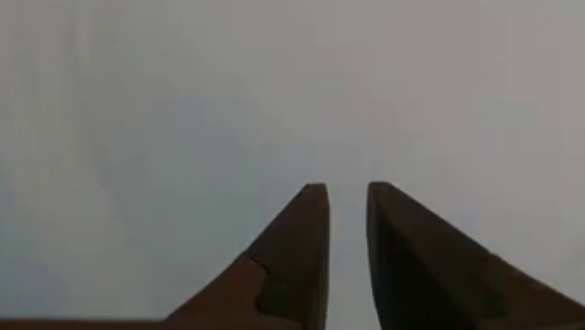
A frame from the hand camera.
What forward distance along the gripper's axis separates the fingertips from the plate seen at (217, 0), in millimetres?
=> 48 millimetres
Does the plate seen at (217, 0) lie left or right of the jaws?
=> Left
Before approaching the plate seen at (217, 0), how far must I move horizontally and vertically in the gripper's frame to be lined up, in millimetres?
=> 30 millimetres to the left; 32 millimetres up
